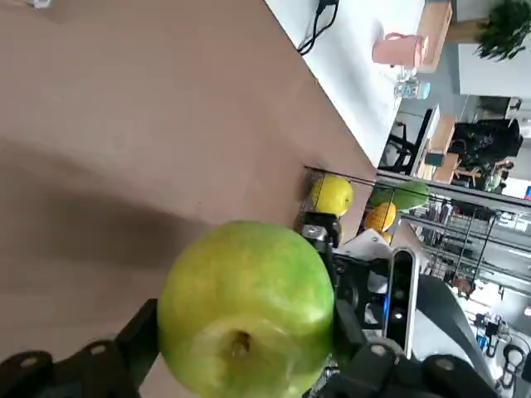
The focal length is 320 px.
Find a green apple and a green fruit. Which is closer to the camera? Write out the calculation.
Green apple: at (246, 308), depth ≈ 11.6 cm
Green fruit: at (411, 194), depth ≈ 77.9 cm
Depths: 11.6 < 77.9
Closer: green apple
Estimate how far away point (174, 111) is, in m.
0.492
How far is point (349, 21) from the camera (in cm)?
85.0
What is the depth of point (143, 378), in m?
0.120
